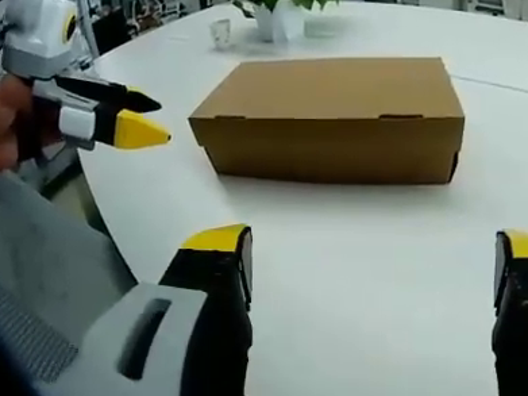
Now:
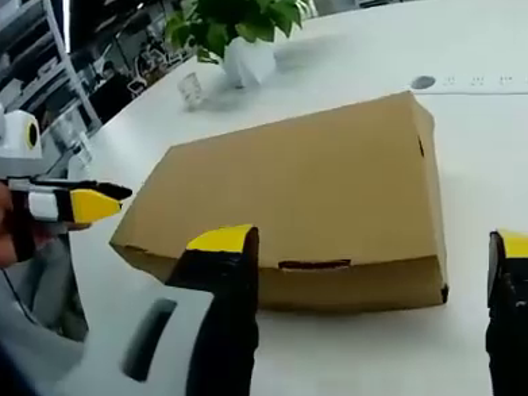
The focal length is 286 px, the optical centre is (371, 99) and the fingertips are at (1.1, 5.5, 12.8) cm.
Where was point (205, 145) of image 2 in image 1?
[275, 65]
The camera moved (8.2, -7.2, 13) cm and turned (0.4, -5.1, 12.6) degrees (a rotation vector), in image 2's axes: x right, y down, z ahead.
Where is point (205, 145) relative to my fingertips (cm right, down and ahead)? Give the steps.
In image 1: (275, 65)
Lens distortion: too large to triangulate
Estimated depth: about 26.5 cm
Right of the camera: about -17.7 cm
Down from the camera: about 4.9 cm
Offset = (right, down, depth) - fingertips = (-17.7, 4.9, 26.5) - (1.1, 5.5, 12.8) = (-18.8, -0.6, 13.7) cm
Between the fingers? no
